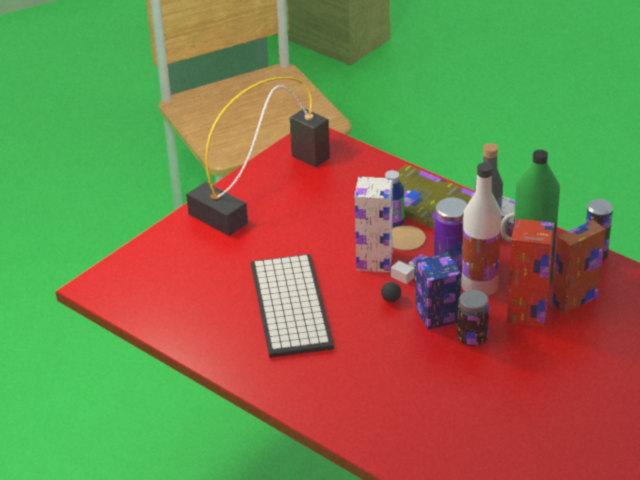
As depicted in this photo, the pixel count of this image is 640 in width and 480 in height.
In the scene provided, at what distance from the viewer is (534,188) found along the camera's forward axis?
2976 mm

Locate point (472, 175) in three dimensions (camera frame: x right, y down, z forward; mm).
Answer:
(486, -205, 4781)

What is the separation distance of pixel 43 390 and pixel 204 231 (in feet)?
3.23

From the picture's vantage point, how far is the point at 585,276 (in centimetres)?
302.9

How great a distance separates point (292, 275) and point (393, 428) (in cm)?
48.3

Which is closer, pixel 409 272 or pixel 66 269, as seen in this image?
pixel 409 272

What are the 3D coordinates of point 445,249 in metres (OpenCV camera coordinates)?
(0.262, 0.020, 3.131)

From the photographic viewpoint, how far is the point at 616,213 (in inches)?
181.01

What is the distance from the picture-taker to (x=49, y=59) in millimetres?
5438

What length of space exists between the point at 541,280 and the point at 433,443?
41.2cm

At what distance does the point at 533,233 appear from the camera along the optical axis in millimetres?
2922

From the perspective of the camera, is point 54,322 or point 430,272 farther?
point 54,322

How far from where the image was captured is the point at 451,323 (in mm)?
3037

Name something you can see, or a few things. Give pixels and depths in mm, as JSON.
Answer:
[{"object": "coaster", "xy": [407, 238], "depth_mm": 3263}, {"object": "jar", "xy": [473, 318], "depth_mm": 2933}]

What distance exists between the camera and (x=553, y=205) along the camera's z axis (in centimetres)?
300.0

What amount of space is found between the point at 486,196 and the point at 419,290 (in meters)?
0.23

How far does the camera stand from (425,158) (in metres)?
4.86

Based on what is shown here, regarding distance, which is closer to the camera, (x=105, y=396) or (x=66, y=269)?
(x=105, y=396)
